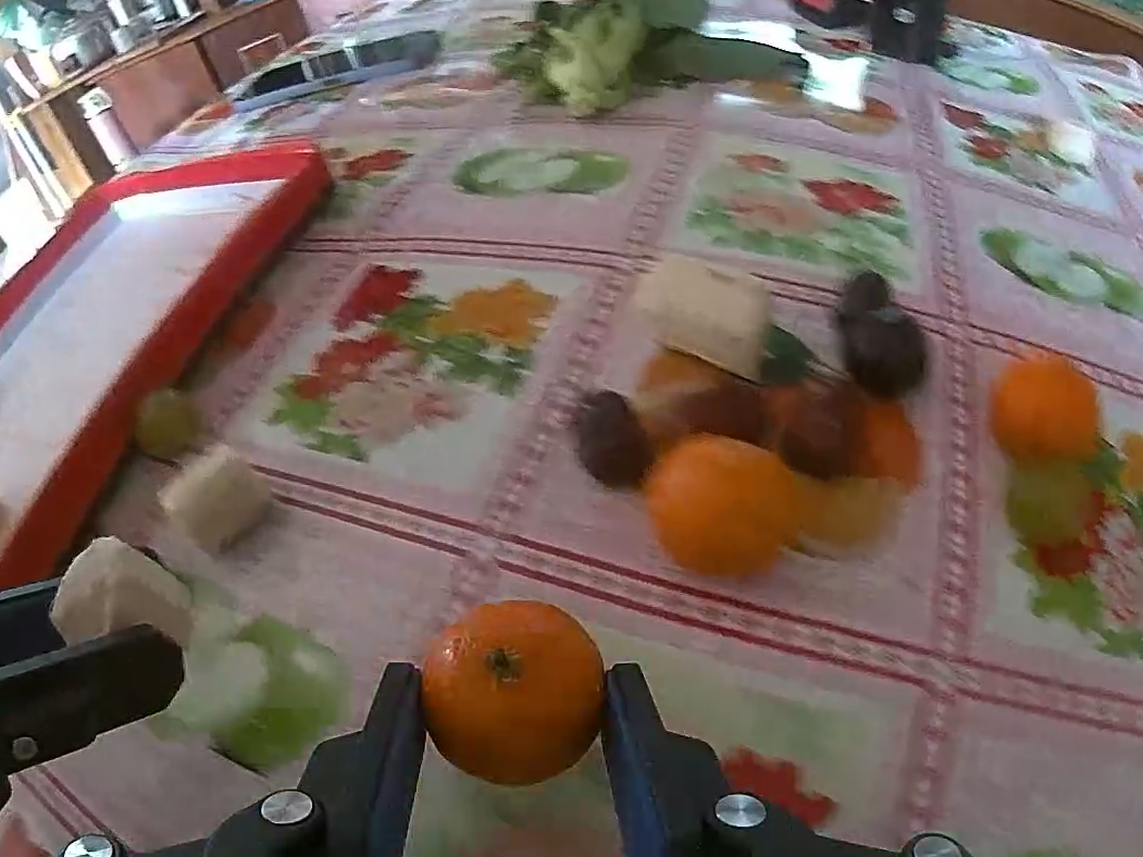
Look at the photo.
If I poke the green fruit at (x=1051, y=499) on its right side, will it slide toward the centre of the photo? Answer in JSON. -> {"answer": "yes"}
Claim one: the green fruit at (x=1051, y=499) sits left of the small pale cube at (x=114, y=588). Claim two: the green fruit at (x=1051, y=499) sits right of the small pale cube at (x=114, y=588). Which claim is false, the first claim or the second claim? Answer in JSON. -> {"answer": "the first claim"}
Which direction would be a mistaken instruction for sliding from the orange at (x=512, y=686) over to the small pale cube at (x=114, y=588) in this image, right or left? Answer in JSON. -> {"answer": "right"}
